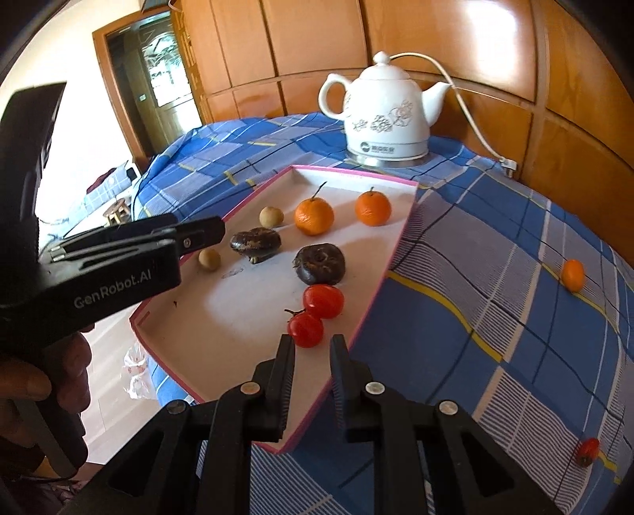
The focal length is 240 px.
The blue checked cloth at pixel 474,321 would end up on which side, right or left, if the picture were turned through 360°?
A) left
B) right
B
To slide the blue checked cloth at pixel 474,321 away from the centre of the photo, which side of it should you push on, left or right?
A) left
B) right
A
